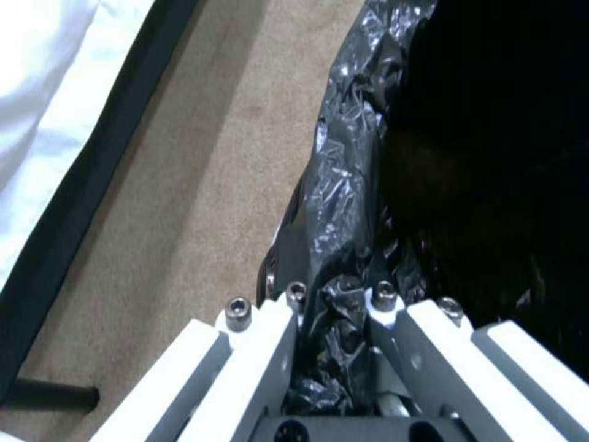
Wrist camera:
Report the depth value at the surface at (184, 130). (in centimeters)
61.0
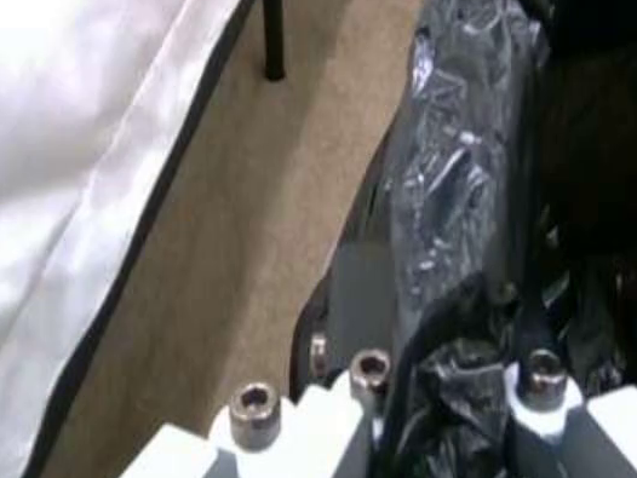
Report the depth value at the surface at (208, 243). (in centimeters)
64.6
